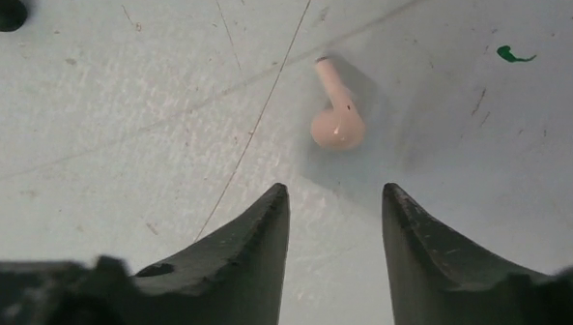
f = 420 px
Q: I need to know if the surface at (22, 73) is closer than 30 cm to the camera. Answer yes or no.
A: yes
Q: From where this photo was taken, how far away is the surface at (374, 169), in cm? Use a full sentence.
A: From the viewpoint of this photo, the surface at (374, 169) is 15.5 cm away.
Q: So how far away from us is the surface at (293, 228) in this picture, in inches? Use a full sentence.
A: The surface at (293, 228) lies at roughly 6.9 in from the camera.
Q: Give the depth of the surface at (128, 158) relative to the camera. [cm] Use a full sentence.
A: The surface at (128, 158) sits 18.1 cm from the camera.
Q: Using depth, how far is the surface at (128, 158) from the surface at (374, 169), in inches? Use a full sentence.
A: A string stretched from the surface at (128, 158) to the surface at (374, 169) would measure 4.0 in.
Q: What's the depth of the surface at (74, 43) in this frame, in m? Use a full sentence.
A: The surface at (74, 43) has a depth from the camera of 0.166 m.
